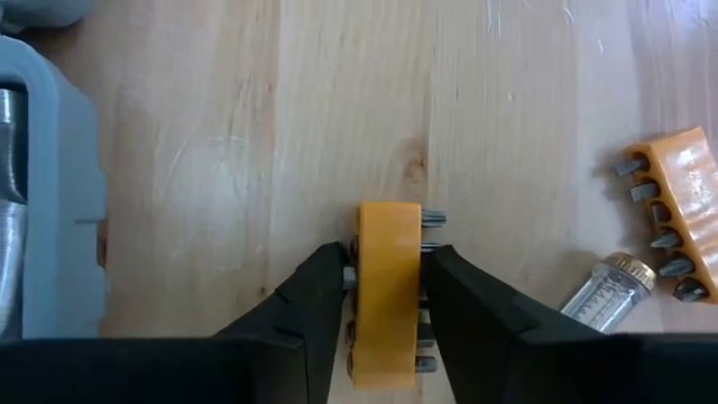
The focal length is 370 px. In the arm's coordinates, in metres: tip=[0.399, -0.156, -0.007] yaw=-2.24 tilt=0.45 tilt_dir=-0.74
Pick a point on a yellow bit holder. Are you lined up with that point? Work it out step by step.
Yellow bit holder: at (388, 281)
Spot straight below the gripper: (392, 261)
Offset right in the picture ≈ -0.003 m
Offset up in the picture ≈ -0.004 m
Picture right, in the arm's axes = (cos(yaw), sin(yaw)) = (cos(-2.24), sin(-2.24)) = (-0.620, -0.784)
Picture up, in the arm's axes = (-sin(yaw), cos(yaw)) = (0.784, -0.620)
Move = offset right * picture right + offset up * picture up = -0.003 * (-0.620, -0.784) + (-0.004) * (0.784, -0.620) = (-0.001, 0.005) m
Target = tip + move = (0.399, -0.156) + (-0.001, 0.005) = (0.398, -0.151) m
Distance to move = sqrt((-0.001)^2 + 0.005^2) = 0.005 m
Lined up (within 0.02 m)? 0.005 < 0.02, so yes
